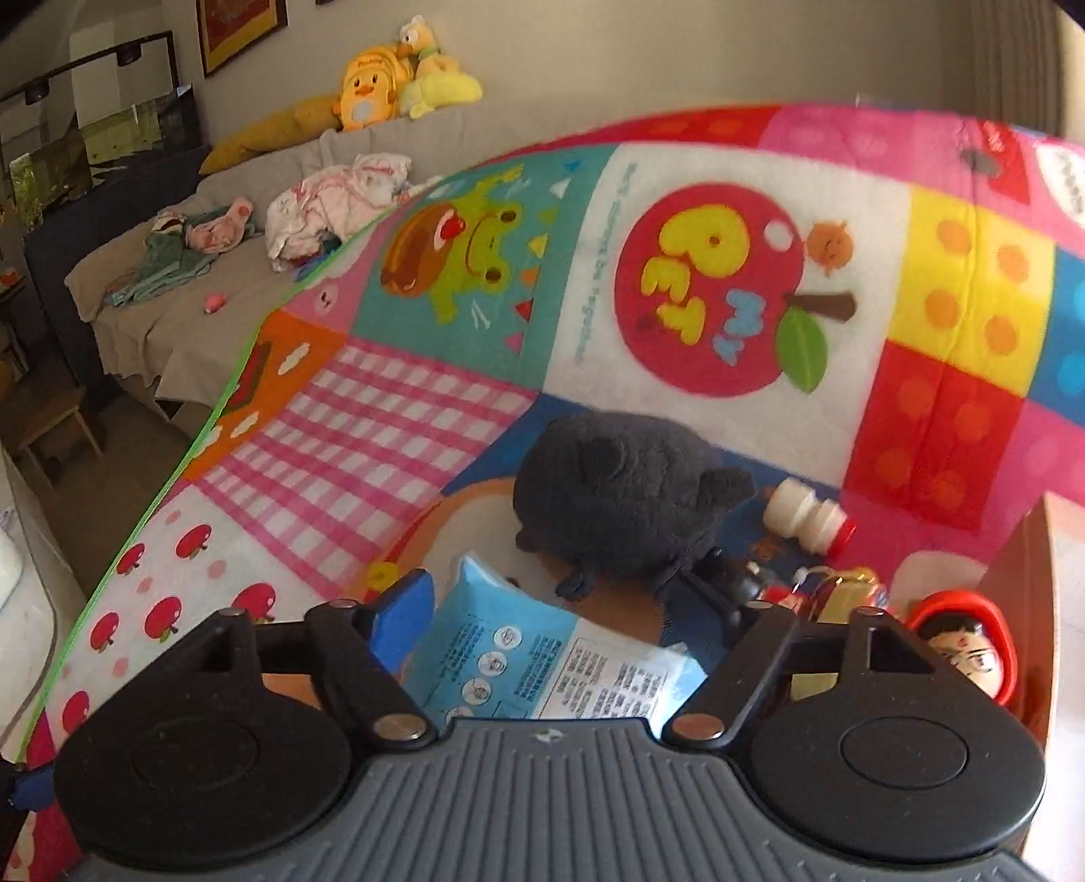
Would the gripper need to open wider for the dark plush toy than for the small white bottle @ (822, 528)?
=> Yes.
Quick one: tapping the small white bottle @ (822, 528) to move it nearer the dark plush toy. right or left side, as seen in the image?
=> Right.
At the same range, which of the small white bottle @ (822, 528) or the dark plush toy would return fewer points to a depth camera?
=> The small white bottle.
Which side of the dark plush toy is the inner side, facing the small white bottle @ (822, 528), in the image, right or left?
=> Right.
